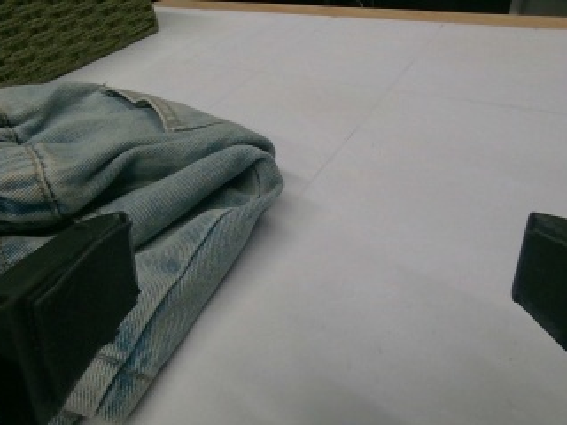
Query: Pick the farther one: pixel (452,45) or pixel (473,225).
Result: Depth comparison of pixel (452,45) and pixel (473,225): the farther is pixel (452,45).
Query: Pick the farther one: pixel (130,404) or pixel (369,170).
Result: Depth comparison of pixel (130,404) and pixel (369,170): the farther is pixel (369,170).
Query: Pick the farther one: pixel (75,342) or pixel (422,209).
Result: Depth comparison of pixel (75,342) and pixel (422,209): the farther is pixel (422,209).
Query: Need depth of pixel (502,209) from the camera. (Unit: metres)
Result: Looking through the camera, pixel (502,209) is about 0.186 m away.
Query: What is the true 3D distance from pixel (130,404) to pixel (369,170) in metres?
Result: Measured in 3D, the distance from pixel (130,404) to pixel (369,170) is 0.162 m.
